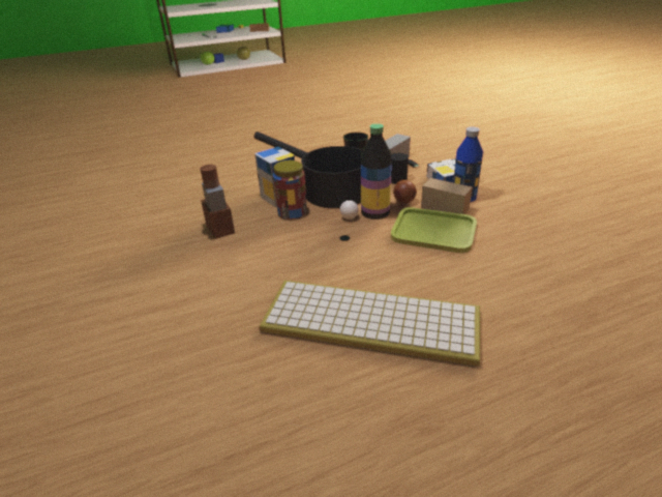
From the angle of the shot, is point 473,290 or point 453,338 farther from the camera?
point 473,290

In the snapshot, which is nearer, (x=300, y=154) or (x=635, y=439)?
(x=635, y=439)

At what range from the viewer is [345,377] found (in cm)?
70.4

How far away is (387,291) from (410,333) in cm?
13.3

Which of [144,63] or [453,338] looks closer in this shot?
[453,338]

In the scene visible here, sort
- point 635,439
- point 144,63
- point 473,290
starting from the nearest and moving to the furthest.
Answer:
point 635,439 < point 473,290 < point 144,63

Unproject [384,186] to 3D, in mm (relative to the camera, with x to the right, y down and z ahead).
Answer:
(119, -138, 1044)

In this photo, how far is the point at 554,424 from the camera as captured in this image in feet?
2.05

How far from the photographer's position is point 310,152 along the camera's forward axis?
3.935 feet

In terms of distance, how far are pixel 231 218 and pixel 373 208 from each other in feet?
1.06

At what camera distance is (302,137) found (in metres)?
1.55

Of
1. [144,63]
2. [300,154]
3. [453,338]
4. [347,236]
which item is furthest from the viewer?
[144,63]

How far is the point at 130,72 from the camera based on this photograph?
243.3 cm

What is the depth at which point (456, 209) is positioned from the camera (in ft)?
3.51

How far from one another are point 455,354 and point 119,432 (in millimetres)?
495

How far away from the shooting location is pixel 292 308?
0.81m

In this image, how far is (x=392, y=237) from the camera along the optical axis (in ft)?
3.30

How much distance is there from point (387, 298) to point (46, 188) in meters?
1.04

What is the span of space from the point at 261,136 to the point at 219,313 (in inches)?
22.74

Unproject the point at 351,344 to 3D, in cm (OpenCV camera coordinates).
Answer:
(3.3, 15.4, 75.3)

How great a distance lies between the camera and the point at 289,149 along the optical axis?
47.51 inches

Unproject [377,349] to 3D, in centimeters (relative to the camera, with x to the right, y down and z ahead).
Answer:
(7.3, 16.1, 74.4)

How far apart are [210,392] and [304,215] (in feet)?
1.73
